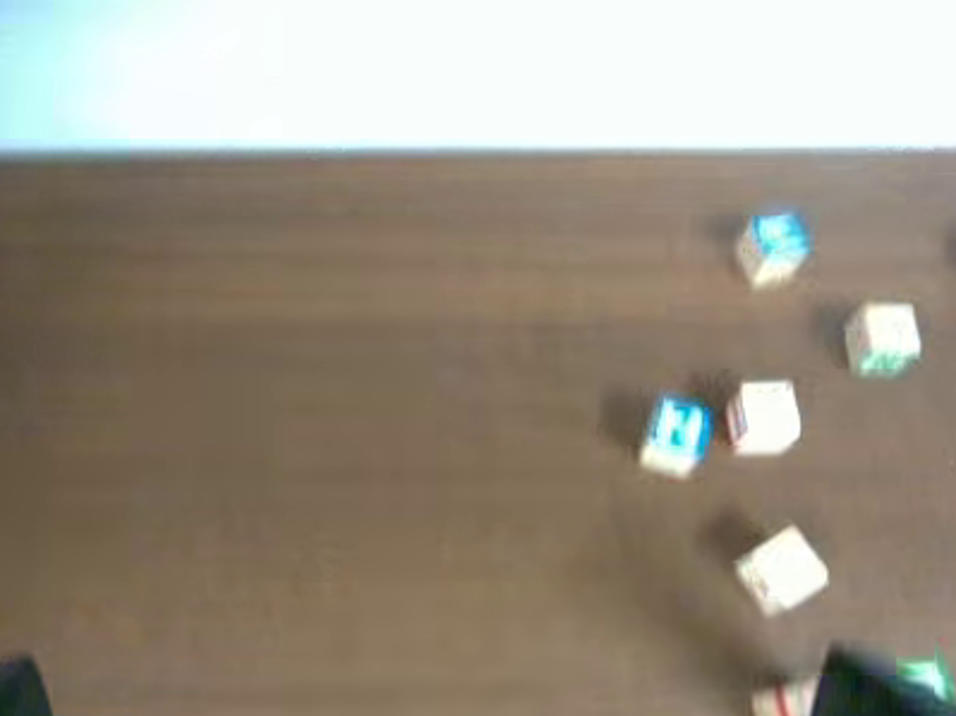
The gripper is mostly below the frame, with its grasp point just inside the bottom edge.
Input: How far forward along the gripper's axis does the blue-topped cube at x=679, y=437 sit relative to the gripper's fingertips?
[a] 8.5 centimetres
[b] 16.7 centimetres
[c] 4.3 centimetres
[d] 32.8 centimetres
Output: [d]
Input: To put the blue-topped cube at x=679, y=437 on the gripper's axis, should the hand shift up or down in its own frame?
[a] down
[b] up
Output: [a]
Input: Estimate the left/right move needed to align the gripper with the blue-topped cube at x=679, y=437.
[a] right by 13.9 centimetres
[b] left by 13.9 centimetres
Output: [a]
